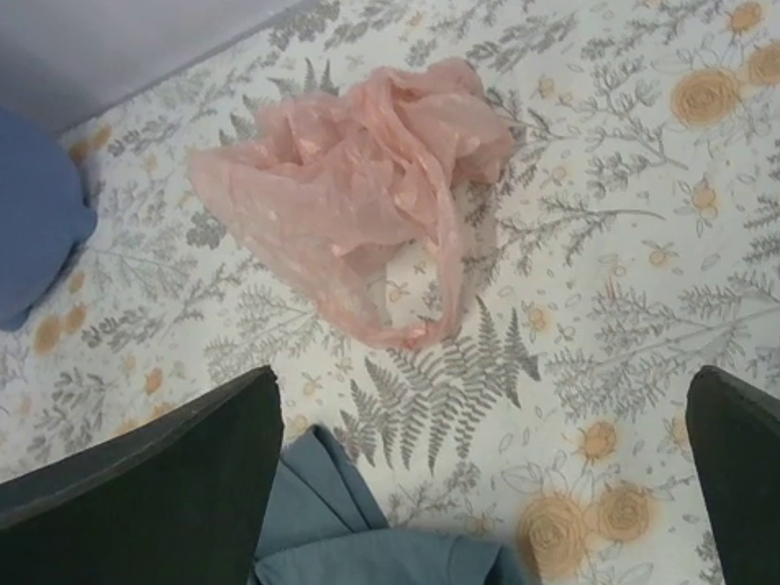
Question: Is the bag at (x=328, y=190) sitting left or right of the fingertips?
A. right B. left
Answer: B

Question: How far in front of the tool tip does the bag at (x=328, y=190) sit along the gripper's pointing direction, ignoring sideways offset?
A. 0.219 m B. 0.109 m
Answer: A

